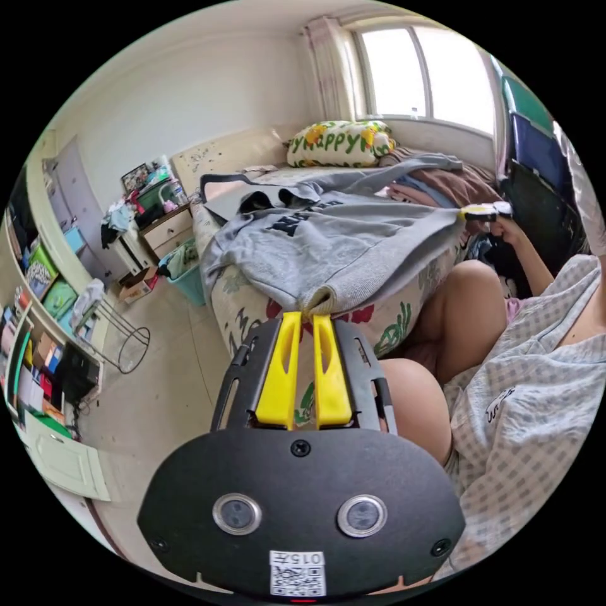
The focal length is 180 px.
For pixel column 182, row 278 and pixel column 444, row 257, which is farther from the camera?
pixel column 182, row 278
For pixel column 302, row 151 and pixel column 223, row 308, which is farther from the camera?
pixel column 302, row 151
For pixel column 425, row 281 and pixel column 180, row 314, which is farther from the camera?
pixel column 180, row 314
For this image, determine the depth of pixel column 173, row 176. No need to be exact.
approx. 130 cm
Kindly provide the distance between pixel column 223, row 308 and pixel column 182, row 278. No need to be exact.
approx. 75 cm
